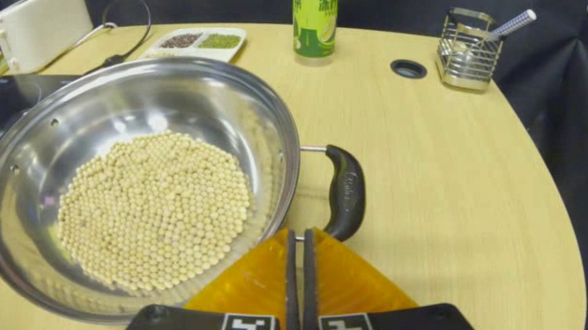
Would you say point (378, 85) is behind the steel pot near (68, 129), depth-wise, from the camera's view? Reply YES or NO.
YES
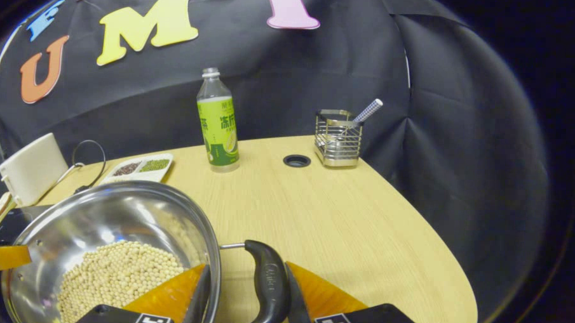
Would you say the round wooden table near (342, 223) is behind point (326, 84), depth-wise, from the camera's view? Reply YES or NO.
NO
